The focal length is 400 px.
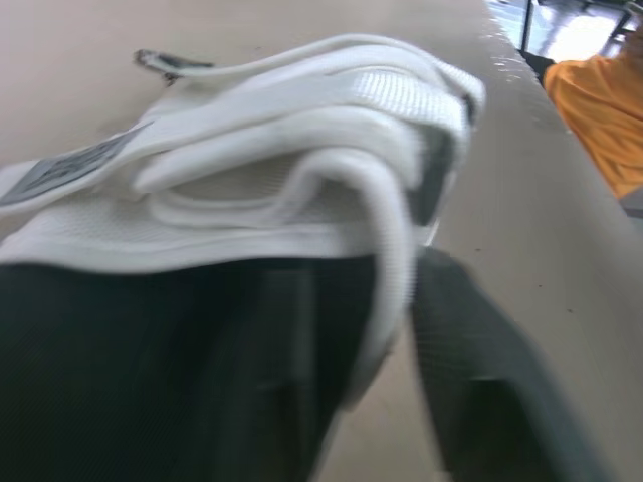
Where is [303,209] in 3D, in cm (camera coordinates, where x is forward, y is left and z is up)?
(8.5, 0.4, 0.6)

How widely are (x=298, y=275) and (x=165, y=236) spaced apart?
44 mm

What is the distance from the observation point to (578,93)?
85.1cm

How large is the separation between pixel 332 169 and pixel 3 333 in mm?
95

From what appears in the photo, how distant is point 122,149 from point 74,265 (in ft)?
0.112

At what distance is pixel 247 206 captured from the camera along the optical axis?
91mm

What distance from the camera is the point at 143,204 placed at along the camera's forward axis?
0.102 metres

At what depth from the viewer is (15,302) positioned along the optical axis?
0.339 feet

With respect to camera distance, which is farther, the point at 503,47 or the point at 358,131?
the point at 503,47

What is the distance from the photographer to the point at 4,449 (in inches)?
3.39

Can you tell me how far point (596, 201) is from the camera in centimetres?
20.4

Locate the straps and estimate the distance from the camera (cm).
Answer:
[300, 132], 7.6 cm

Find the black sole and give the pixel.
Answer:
(151,372)

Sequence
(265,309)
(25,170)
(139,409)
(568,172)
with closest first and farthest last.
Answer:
(265,309)
(139,409)
(25,170)
(568,172)

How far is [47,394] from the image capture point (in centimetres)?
9.4

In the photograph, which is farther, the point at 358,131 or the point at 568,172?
the point at 568,172

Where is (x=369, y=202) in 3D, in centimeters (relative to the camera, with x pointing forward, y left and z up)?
(7.2, -0.8, 0.6)

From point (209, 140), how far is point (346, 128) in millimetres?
32

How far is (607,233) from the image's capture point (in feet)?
0.616
